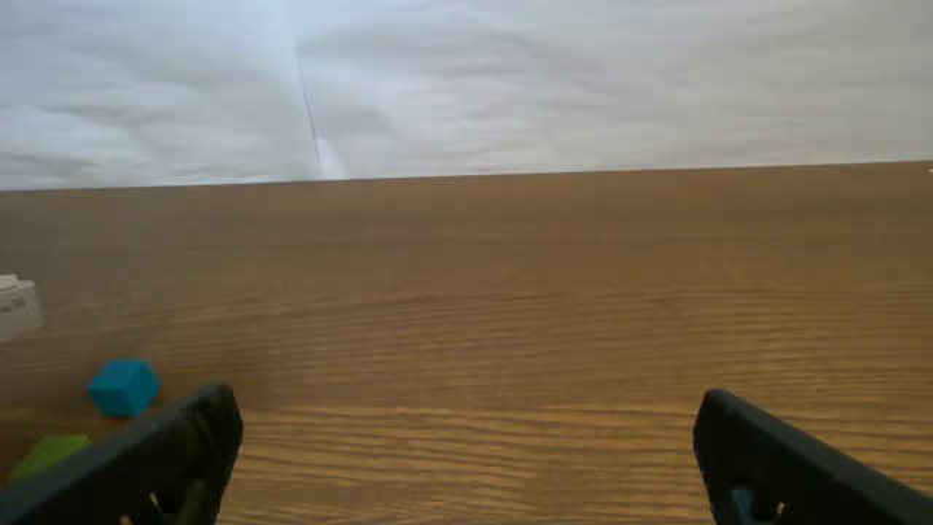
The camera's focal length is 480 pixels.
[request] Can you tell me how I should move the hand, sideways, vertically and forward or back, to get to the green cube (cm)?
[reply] left 23.2 centimeters, down 14.1 centimeters and forward 10.9 centimeters
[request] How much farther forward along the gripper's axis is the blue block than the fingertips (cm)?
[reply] 15.9 centimeters
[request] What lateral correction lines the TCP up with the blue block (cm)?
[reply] left 22.6 centimeters
